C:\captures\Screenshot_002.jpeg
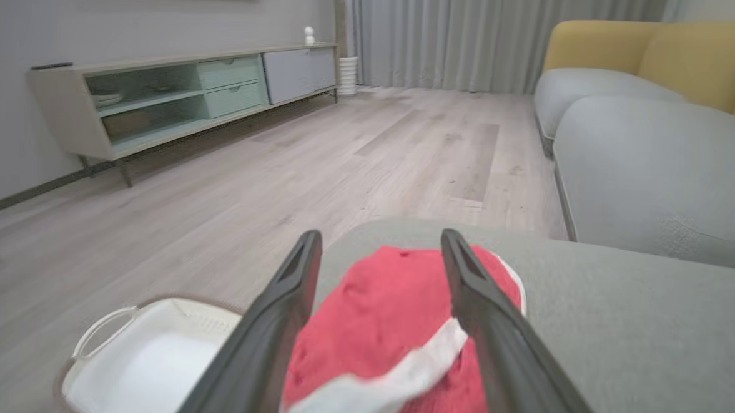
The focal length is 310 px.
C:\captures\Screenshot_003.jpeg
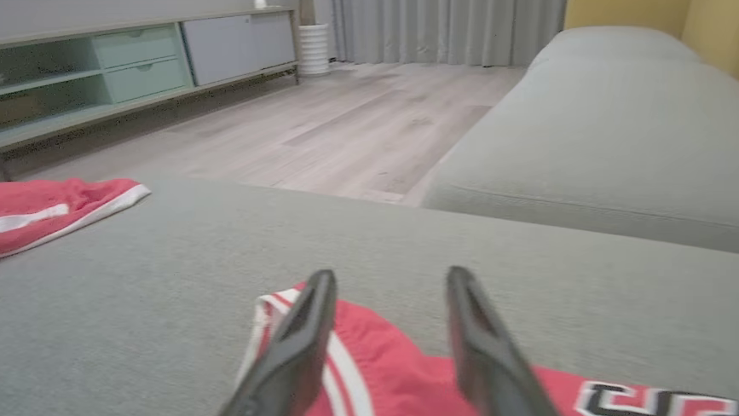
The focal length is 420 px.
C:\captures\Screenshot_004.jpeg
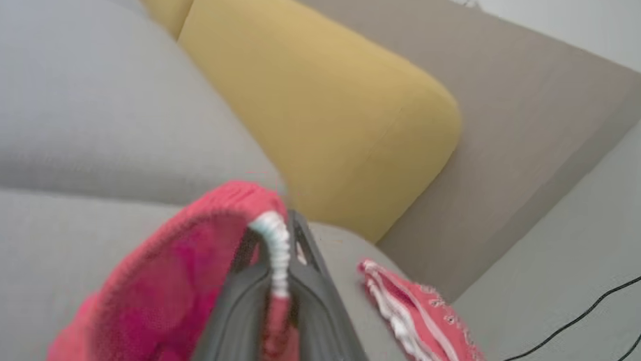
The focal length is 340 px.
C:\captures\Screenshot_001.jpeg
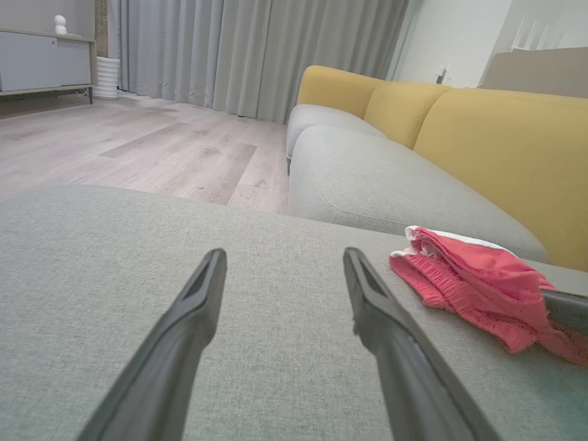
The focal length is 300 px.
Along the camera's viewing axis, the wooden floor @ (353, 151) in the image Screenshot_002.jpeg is 174 cm out.
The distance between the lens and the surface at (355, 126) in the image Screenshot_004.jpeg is 72 cm.
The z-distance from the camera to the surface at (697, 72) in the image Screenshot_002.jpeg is 134 cm.
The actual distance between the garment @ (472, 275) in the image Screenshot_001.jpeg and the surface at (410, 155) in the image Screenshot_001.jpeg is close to 104 cm.
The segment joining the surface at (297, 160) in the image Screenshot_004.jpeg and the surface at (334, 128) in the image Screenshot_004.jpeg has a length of 11 cm.
